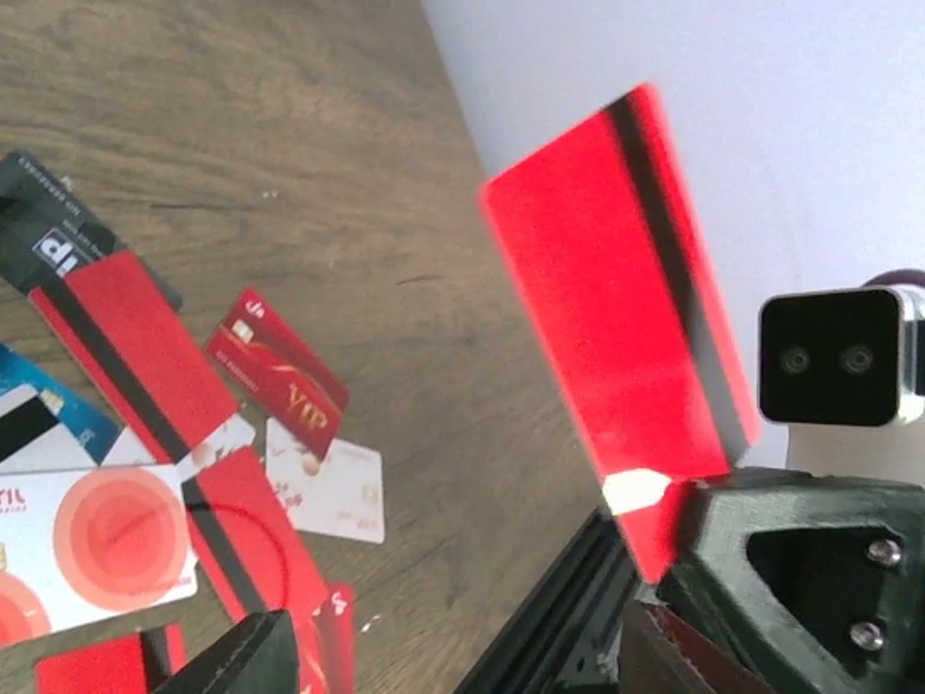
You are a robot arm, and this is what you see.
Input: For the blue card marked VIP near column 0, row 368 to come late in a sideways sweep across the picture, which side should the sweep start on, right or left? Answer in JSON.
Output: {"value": "right"}
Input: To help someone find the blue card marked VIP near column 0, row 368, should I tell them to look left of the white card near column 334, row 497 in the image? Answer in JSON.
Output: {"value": "yes"}
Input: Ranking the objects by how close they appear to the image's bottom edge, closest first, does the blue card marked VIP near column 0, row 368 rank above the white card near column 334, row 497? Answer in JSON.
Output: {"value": "no"}
